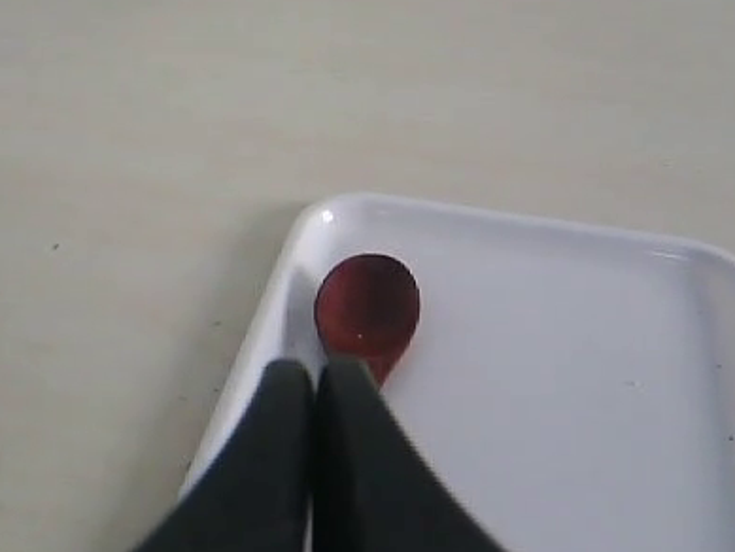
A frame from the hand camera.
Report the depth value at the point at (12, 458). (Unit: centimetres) 33.2
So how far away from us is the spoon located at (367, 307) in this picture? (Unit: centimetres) 37.4
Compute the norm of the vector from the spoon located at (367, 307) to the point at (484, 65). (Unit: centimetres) 22.8
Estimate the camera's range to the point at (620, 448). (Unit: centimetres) 34.3
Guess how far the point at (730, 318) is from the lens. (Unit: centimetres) 38.7
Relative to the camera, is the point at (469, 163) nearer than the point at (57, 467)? No.
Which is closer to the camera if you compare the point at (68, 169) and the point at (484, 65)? point at (68, 169)
